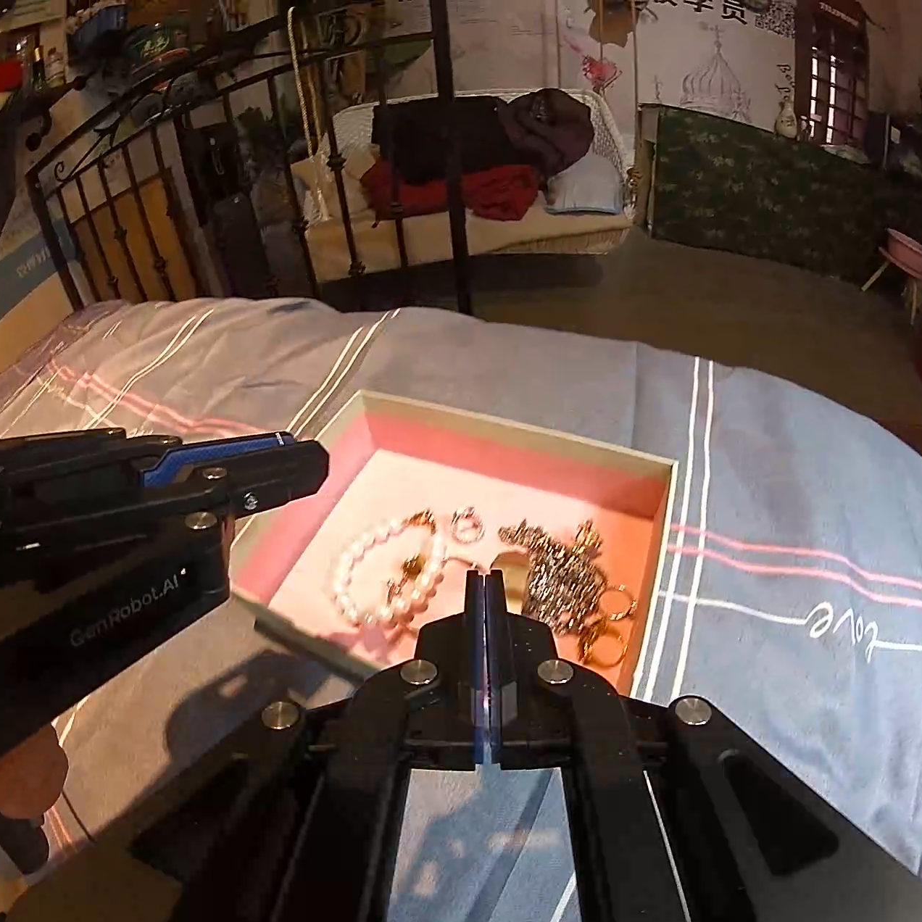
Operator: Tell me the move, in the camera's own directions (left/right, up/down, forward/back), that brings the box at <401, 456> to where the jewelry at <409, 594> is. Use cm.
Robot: right: 2 cm, down: 8 cm, back: 7 cm
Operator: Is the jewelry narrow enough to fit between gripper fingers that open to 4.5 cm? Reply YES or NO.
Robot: NO
